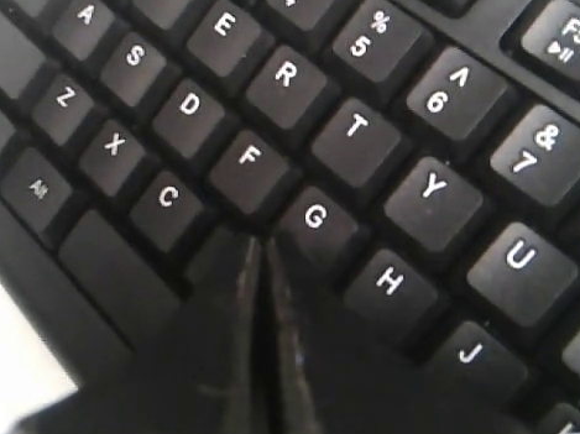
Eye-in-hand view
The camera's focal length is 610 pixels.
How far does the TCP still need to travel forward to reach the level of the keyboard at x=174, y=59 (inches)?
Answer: 1.6
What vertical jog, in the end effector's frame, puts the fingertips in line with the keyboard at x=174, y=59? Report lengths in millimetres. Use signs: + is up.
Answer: 41
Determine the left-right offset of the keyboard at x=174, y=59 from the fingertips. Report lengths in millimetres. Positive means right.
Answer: -20
